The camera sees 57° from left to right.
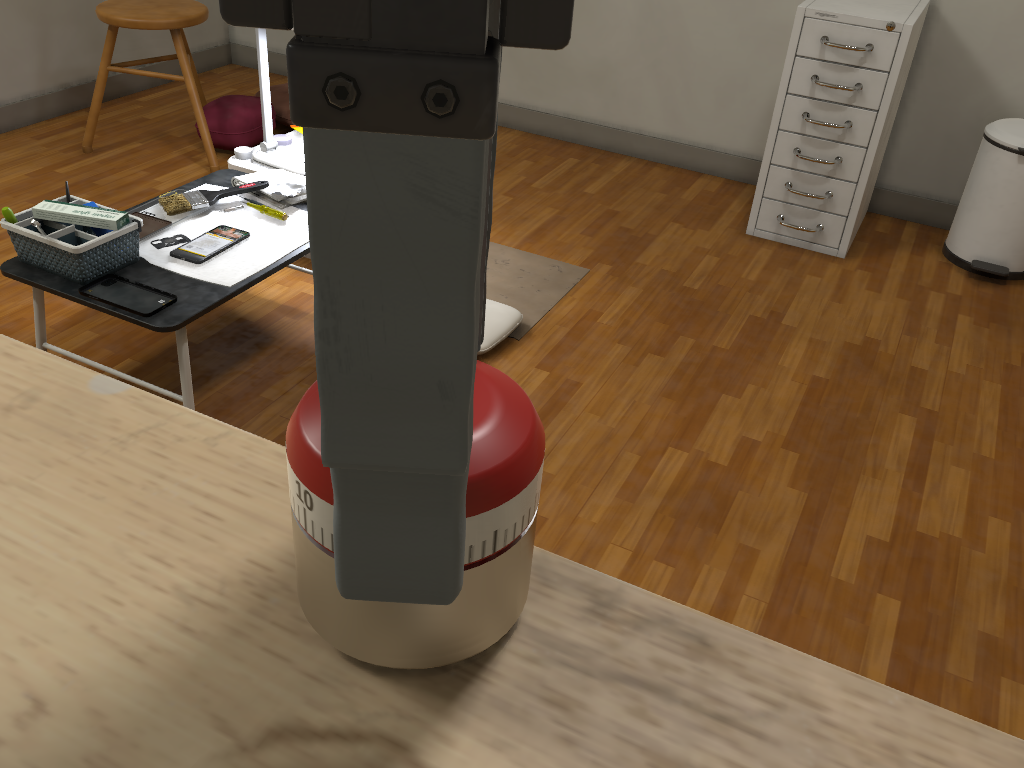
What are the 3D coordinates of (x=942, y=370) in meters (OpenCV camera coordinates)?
(0.973, -0.031, 2.113)

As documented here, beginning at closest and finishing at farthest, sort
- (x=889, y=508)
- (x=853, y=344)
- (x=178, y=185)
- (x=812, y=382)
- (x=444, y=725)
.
(x=444, y=725) < (x=889, y=508) < (x=812, y=382) < (x=853, y=344) < (x=178, y=185)

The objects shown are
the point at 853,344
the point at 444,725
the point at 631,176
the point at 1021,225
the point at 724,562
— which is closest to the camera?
the point at 444,725

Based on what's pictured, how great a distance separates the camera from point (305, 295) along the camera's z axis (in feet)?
7.185

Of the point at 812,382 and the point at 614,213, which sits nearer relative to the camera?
the point at 812,382

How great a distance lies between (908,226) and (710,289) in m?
0.854

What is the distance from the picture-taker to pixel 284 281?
2240mm

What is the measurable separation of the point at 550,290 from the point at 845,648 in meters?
1.161

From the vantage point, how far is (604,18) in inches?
117.44

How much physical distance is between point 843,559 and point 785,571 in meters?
0.113

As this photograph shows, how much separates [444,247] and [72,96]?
3.427m

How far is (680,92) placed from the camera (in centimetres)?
298.5

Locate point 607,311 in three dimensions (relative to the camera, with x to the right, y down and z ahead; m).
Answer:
(0.228, -0.173, 2.231)

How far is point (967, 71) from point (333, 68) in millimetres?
2914

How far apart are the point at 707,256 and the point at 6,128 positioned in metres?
2.190

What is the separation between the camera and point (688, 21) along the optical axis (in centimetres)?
287.2

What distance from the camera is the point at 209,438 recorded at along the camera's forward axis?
301 mm

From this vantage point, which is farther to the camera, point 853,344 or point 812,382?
point 853,344

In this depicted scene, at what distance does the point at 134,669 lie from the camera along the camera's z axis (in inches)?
8.84

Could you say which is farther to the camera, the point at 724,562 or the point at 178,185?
the point at 178,185

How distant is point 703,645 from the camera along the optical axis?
0.799 feet

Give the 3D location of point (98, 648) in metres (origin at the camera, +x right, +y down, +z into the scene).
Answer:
(-0.101, 0.065, 0.229)

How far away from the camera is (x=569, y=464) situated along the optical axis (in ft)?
5.670
